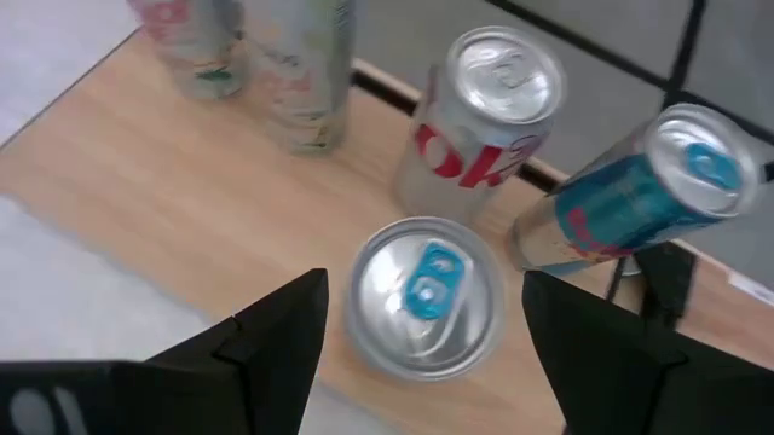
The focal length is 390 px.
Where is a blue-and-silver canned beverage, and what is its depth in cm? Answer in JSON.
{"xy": [673, 181], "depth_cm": 16.0}
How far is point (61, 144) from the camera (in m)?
0.26
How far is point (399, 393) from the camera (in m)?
0.24
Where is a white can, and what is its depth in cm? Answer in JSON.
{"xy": [296, 29], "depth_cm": 17.3}
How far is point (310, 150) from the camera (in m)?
0.28
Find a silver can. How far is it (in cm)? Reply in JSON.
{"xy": [490, 103], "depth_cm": 17.3}
